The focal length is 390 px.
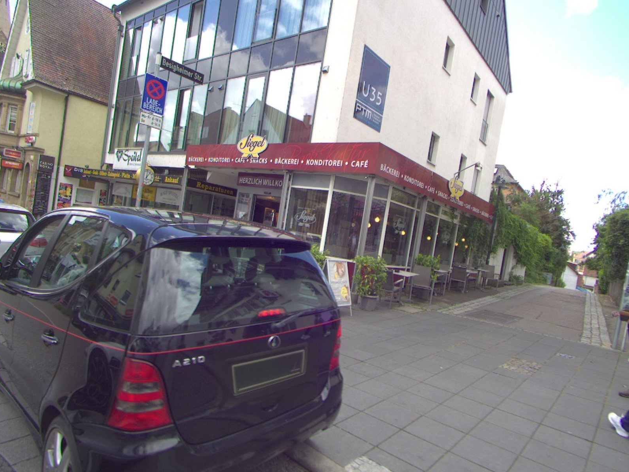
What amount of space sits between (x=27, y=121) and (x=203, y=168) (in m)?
15.1

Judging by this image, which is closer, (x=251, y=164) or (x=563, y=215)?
(x=251, y=164)

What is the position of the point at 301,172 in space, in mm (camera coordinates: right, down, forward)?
(-354, -1675, 10739)

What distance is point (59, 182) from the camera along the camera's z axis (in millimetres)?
21385

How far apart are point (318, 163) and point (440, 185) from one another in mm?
4021

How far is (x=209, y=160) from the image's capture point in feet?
43.0

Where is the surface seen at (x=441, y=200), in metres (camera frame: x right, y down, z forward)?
(3.87, -1.04, 11.81)

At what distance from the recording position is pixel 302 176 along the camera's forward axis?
10.7m

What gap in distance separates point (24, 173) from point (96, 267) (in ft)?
78.5

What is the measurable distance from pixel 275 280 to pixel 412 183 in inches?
324

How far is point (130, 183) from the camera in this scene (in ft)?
64.6

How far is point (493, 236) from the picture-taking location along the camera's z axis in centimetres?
1621

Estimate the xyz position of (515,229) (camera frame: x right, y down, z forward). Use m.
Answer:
(9.34, -0.29, 17.90)

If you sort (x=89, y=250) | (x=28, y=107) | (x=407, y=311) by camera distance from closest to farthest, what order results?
(x=89, y=250) → (x=407, y=311) → (x=28, y=107)

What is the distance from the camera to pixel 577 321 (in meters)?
10.4

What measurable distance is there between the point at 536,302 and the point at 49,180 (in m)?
23.6

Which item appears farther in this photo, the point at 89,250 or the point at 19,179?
the point at 19,179

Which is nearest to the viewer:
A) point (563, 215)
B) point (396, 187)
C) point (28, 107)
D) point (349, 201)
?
point (396, 187)

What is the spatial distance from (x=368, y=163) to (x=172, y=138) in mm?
10429

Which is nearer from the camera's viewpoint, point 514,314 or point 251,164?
point 514,314

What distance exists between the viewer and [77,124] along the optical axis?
21.7 metres

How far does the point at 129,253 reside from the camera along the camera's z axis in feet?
8.57

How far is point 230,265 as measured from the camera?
2.34 metres
